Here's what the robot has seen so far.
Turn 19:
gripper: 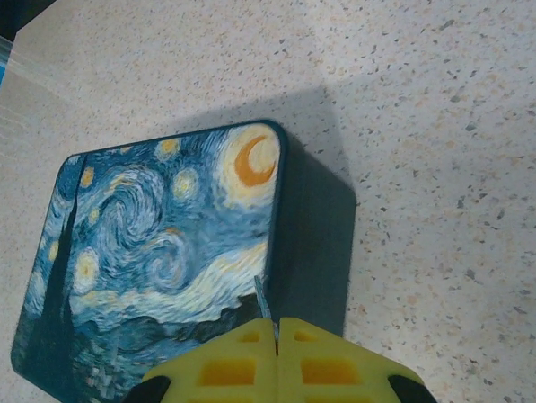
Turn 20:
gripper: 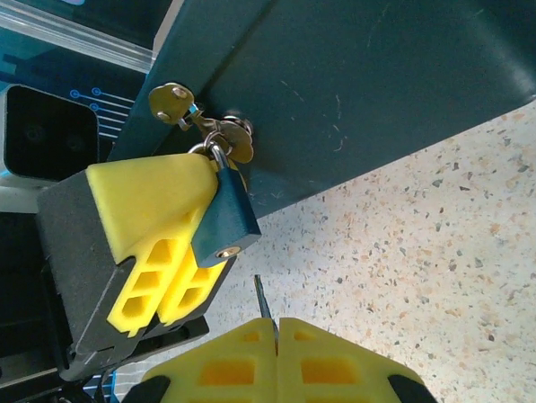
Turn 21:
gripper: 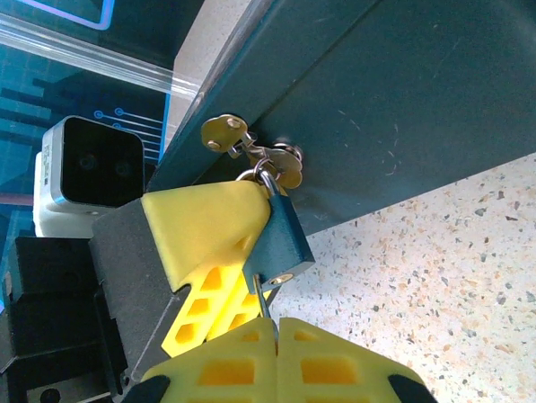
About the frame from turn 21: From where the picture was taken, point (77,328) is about 12.6 centimetres away.
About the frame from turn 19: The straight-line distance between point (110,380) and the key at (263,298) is 8.8 centimetres.
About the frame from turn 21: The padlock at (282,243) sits 10.6 centimetres from the camera.
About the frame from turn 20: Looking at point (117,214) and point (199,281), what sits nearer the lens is point (117,214).
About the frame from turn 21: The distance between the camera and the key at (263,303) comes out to 11.4 centimetres.
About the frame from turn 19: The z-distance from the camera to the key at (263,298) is 10.5 centimetres.
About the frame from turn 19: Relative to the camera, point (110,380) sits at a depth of 14.5 centimetres.
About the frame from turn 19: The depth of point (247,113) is 25.1 centimetres.
